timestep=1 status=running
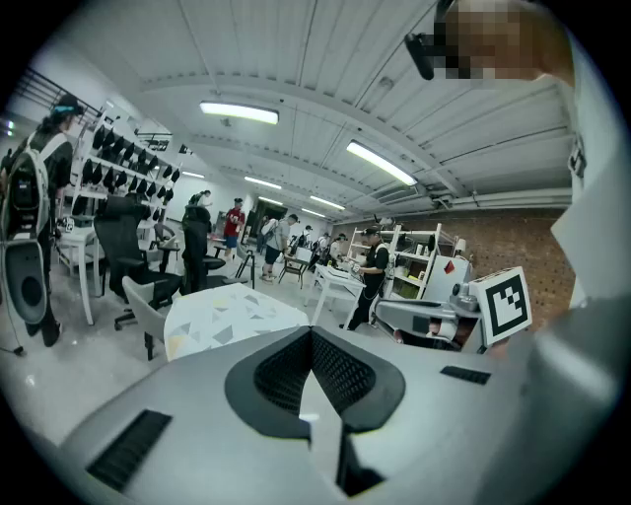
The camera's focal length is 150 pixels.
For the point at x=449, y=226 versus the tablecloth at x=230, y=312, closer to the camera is the tablecloth at x=230, y=312.
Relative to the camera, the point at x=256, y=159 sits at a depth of 3.55 metres.
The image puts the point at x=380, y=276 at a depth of 2.06 metres.
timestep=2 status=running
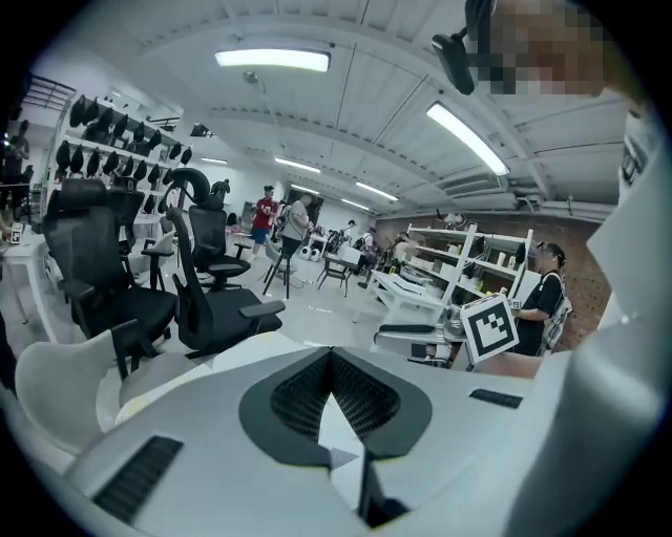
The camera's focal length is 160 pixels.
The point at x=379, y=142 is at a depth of 2.33 metres.
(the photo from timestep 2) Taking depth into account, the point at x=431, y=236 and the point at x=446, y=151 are 2.06 metres apart.
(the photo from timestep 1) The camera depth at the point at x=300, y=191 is 5.06 metres.
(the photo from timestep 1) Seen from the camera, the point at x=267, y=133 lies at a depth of 2.35 metres.
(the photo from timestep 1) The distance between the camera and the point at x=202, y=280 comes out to 1.05 metres.
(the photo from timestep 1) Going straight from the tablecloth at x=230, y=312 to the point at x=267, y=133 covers 3.17 metres.
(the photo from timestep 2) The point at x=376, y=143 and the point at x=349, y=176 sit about 2.06 metres from each other.
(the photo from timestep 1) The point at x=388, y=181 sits 2.98 metres from the camera.
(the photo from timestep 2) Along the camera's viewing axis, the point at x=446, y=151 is 1.84 metres out.
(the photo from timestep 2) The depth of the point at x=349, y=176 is 4.35 metres.
